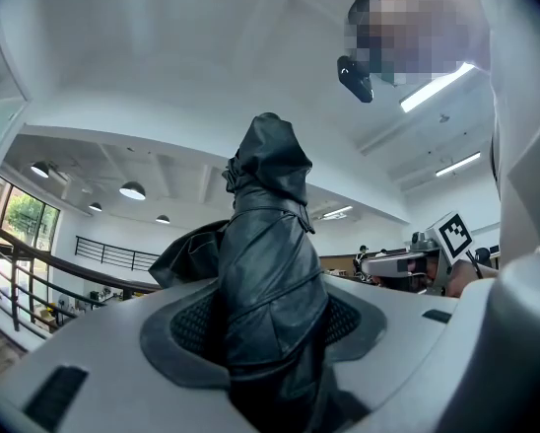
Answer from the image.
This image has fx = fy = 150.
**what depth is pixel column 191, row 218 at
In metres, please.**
6.225 m

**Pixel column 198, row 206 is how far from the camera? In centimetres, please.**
643.1 cm

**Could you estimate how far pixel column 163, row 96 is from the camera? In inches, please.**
43.7 in

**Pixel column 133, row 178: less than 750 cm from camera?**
yes

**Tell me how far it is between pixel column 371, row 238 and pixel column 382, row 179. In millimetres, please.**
2828 mm

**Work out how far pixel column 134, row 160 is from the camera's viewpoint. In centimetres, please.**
304.9 cm

